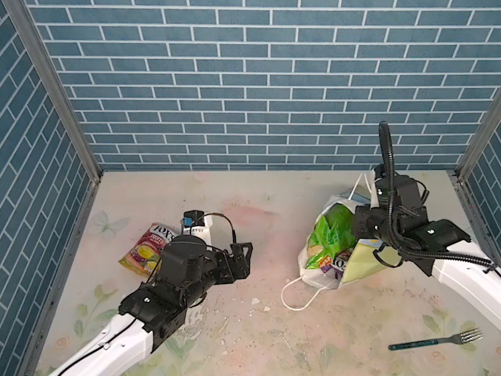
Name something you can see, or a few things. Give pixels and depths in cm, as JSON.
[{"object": "teal handled fork", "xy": [464, 337], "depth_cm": 88.1}]
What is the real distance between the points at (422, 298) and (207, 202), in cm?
65.3
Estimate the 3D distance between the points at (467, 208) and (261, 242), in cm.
65.7
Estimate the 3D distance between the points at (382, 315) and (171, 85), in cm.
80.9
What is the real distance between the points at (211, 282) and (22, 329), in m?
0.542
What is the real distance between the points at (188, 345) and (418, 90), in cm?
89.6
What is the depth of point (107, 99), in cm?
108.8
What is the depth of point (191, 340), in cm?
89.4
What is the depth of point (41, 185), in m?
0.992
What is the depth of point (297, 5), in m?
0.888
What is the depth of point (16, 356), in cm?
88.6
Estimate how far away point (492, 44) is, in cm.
96.0
